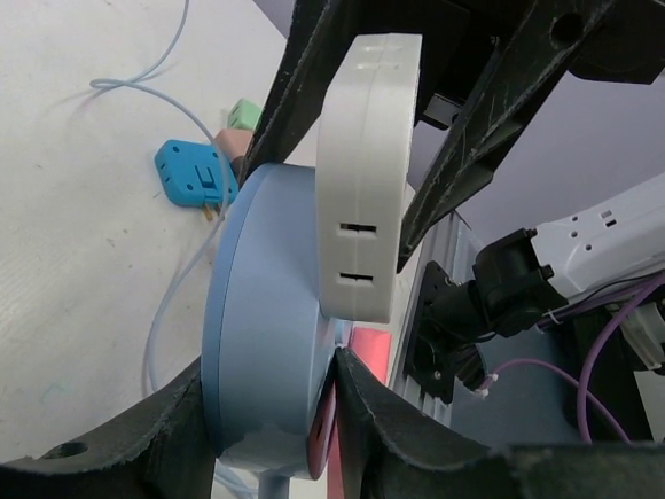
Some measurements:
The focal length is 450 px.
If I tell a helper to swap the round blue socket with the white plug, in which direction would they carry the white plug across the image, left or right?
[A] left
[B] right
A
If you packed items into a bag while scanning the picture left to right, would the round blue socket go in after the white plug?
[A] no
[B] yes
A
